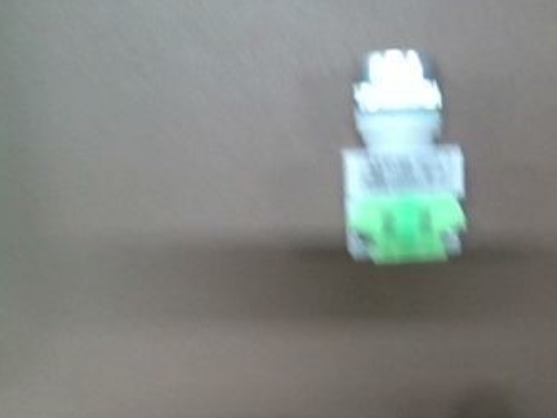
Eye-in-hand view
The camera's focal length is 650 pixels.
Query: Guess how far the surface at <17, 32> is from the lens. [centimeters] Format: JSON
Result: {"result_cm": 23}
Query: Please report the distance between the lens and the surface at <490, 132>. [centimeters] Format: JSON
Result: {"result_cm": 22}
Query: How far is the surface at <171, 372> from me, looking through this camera (centimeters)? Format: JSON
Result: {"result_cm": 24}
Query: From the camera, how far is the surface at <186, 42> (centimeters)? Format: JSON
Result: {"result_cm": 22}
Query: What depth would a depth sensor at the camera report for the surface at <295, 10> (centimeters)? Format: JSON
Result: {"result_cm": 22}
Query: the depth at the surface at <132, 24> (centimeters)? Format: JSON
Result: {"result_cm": 22}
Query: Please verify whether the lens is less than 8 cm from the surface at <372, 168>. Format: JSON
Result: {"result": false}
